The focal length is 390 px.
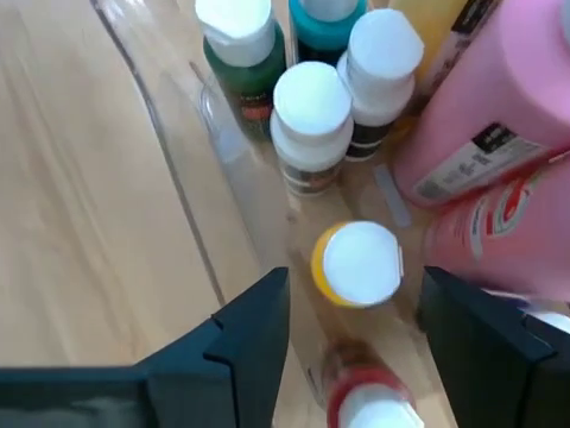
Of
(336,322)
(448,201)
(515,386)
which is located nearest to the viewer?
(515,386)

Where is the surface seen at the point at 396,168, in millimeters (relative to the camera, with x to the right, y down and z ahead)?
(64, -26, 217)

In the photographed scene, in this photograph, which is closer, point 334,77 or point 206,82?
point 334,77

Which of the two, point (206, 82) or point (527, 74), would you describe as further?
point (206, 82)

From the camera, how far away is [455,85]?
12.6 centimetres

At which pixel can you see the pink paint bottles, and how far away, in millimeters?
(543, 131), 99 millimeters

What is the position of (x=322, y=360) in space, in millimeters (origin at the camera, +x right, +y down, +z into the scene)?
(22, 83, 216)

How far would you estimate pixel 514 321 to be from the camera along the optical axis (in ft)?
0.218

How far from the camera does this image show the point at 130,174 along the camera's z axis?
0.783ft

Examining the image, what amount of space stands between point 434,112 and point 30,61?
0.246 metres

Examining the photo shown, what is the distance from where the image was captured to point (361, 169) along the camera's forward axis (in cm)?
23.0

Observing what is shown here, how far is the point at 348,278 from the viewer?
0.396ft

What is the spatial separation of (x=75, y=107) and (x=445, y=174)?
219 mm

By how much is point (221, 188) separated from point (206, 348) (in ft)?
0.583

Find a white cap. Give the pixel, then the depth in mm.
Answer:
(355, 264), 121 mm

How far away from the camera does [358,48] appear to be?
0.436 ft

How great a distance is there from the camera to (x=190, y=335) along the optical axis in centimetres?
6.7

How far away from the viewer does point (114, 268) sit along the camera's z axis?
231mm

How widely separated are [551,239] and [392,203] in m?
0.125
